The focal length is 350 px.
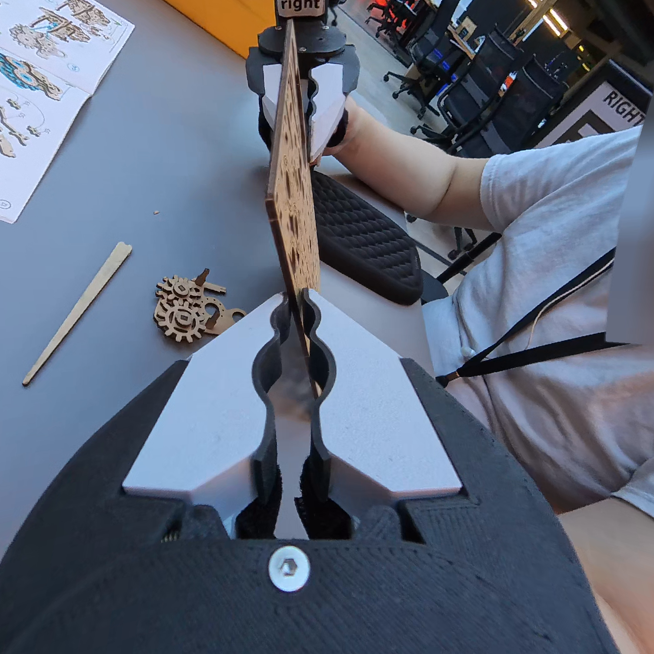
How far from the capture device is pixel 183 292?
0.215 metres

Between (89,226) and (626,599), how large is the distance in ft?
1.334

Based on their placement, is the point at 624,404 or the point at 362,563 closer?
the point at 362,563

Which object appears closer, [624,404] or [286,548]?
[286,548]

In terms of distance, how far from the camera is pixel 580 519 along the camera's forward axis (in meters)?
0.276

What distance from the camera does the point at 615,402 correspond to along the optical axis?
1.066 feet

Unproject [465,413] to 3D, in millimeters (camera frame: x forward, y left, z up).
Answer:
(83, -31, -20)

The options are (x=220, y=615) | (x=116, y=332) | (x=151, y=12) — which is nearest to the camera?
(x=220, y=615)

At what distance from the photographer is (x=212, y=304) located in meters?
0.237

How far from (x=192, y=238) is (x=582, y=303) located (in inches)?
14.46

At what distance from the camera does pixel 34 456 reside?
142 mm

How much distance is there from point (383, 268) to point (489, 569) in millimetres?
331

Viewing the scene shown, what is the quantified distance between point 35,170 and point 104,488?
239 mm

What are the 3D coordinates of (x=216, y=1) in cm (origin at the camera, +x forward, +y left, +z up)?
(41.5, 13.7, 39.6)

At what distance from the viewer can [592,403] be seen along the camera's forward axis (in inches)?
13.09

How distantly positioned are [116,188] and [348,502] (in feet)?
0.861

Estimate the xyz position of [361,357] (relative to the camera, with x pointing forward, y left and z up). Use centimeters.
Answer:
(9.8, -0.9, -0.8)

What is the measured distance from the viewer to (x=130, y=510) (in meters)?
0.059

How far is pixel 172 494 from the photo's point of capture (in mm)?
62

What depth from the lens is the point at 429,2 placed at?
14.610 feet

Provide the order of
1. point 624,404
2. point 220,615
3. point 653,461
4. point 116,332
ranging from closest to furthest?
point 220,615
point 116,332
point 653,461
point 624,404

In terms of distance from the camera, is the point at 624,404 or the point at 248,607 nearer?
the point at 248,607

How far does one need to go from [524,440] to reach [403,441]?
364 millimetres
